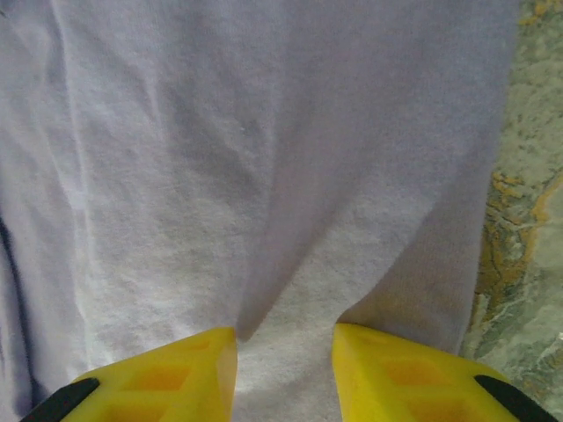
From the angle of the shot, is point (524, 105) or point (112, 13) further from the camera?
point (112, 13)

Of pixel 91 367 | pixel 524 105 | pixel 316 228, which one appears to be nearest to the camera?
pixel 524 105

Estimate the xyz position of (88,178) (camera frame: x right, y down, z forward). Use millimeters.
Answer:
(-60, -10, 105)

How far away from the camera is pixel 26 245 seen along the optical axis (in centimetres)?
12.6

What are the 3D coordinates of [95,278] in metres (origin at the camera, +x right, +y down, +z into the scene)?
(-0.062, 0.022, 0.113)

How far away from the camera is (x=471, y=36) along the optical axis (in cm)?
6.5

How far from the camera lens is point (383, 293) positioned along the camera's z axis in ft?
0.275

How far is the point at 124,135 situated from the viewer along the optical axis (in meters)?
0.099

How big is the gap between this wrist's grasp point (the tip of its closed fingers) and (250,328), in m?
0.012

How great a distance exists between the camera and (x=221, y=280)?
0.323 ft

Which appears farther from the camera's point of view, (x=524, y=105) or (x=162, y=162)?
(x=162, y=162)

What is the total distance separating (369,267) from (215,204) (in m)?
0.043

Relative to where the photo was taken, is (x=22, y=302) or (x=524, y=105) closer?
(x=524, y=105)

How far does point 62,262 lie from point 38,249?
0.011 m

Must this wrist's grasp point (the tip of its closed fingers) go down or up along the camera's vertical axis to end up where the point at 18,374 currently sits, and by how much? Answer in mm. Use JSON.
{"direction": "down", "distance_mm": 31}

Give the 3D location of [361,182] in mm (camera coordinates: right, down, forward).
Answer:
(18, -7, 79)

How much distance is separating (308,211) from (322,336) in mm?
35

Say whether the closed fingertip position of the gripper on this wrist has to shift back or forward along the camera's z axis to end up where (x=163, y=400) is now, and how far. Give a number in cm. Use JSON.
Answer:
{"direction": "back", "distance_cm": 3.5}

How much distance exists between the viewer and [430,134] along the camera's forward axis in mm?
72

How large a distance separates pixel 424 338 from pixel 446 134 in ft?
0.160

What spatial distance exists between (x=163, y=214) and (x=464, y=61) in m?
0.082

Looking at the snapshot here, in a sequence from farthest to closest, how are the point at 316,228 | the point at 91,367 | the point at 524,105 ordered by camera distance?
the point at 91,367, the point at 316,228, the point at 524,105

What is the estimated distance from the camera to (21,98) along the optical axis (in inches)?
4.27

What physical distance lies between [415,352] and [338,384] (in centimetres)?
2.7

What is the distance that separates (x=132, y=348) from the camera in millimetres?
114

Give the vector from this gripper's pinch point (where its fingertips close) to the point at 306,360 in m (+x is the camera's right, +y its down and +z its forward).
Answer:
(0.006, 0.007, 0.003)

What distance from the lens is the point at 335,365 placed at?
0.302ft
